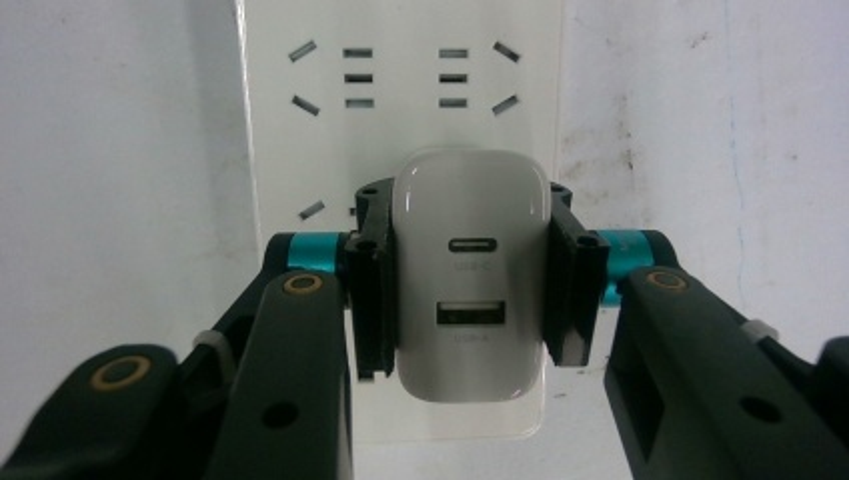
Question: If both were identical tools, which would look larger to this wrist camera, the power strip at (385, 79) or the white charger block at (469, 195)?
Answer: the white charger block

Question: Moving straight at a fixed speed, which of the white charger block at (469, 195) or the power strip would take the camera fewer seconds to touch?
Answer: the white charger block

